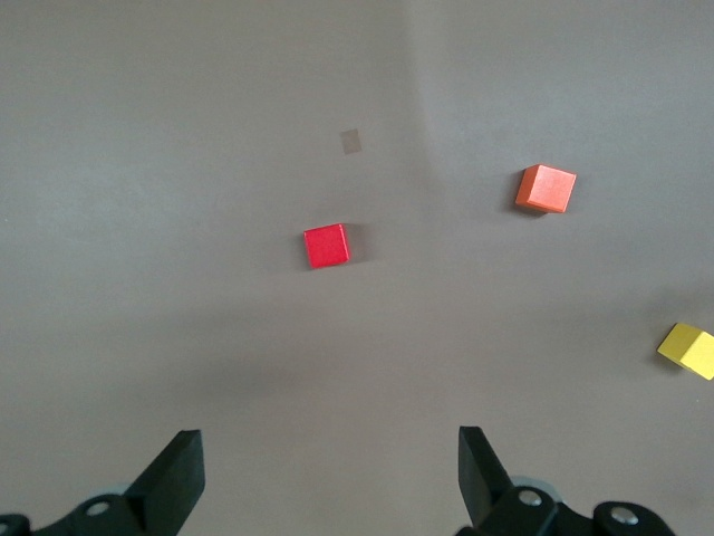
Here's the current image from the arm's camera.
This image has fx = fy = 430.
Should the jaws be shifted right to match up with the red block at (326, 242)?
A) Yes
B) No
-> B) No
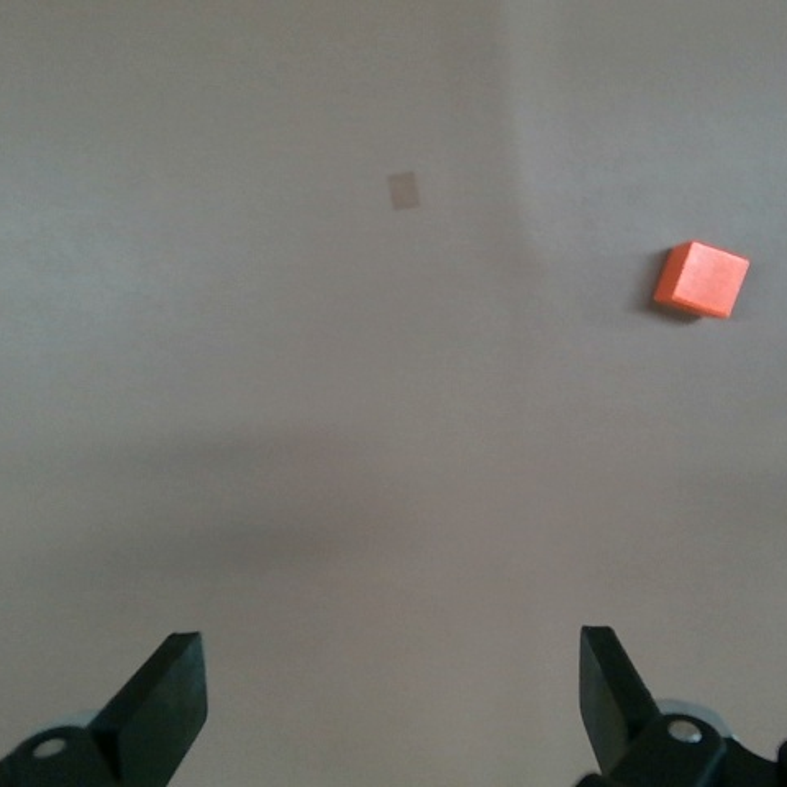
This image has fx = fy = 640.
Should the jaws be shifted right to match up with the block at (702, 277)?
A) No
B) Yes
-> B) Yes
